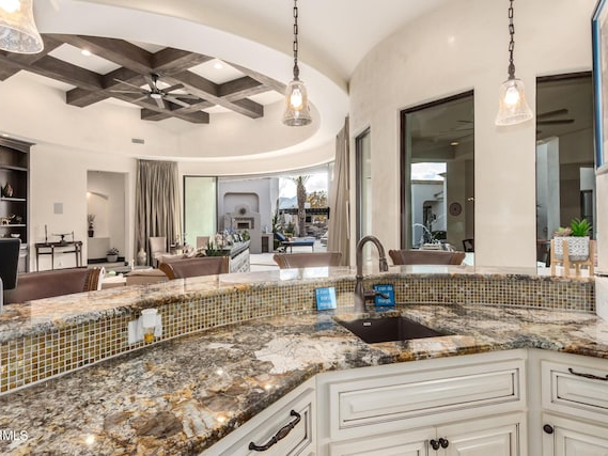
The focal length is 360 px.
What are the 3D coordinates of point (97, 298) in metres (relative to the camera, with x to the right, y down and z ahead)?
(-0.76, 0.26, 1.30)

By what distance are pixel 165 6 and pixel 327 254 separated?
2304mm

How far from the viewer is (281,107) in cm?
722

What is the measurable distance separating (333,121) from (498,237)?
3327 millimetres

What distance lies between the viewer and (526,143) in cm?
271

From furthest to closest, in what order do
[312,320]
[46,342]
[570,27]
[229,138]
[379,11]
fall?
1. [229,138]
2. [379,11]
3. [570,27]
4. [312,320]
5. [46,342]

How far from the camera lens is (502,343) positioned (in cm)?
130

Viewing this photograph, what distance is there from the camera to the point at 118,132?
293 inches

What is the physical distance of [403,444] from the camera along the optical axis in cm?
116

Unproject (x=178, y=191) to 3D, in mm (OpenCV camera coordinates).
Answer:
(-3064, -889, 8664)

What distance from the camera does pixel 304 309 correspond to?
1729mm

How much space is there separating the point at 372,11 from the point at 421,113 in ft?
3.35

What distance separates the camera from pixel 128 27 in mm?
2849

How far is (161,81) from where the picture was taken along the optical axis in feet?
17.4

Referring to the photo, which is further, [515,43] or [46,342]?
[515,43]

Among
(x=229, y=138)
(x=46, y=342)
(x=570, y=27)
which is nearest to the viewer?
(x=46, y=342)

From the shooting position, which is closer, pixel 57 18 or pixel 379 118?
pixel 57 18

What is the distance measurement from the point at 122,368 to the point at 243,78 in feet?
17.5

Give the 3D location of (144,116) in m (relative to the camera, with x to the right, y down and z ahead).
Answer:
(-3.43, -2.39, 7.60)

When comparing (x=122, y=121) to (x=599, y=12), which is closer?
(x=599, y=12)

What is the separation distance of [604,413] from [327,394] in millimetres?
933

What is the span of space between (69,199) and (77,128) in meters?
1.39

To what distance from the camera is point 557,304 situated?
180cm
